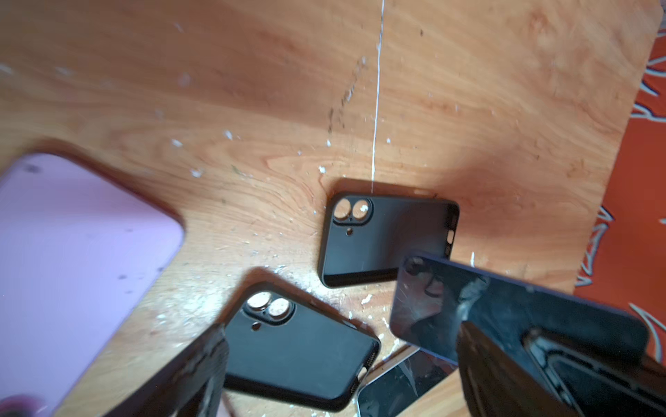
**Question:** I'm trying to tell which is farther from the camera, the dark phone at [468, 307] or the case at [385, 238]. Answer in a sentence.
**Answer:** As for the dark phone at [468, 307] and the case at [385, 238], the farther away is the case.

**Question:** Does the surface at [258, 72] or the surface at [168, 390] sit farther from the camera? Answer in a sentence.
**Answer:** When the surface at [258, 72] and the surface at [168, 390] are compared by camera distance, the farther is the surface at [258, 72].

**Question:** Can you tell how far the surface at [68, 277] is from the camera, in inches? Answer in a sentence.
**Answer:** Relative to the camera, the surface at [68, 277] sits at a depth of 4.5in.

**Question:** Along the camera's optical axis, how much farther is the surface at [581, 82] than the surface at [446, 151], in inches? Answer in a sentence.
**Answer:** How much farther the surface at [581, 82] is than the surface at [446, 151] from the camera: 3.7in.

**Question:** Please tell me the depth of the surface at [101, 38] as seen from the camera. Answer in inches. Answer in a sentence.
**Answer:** From the viewpoint of this photo, the surface at [101, 38] is 4.3in away.

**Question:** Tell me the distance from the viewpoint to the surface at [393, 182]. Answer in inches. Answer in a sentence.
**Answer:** Along the camera's viewing axis, the surface at [393, 182] is 8.1in out.

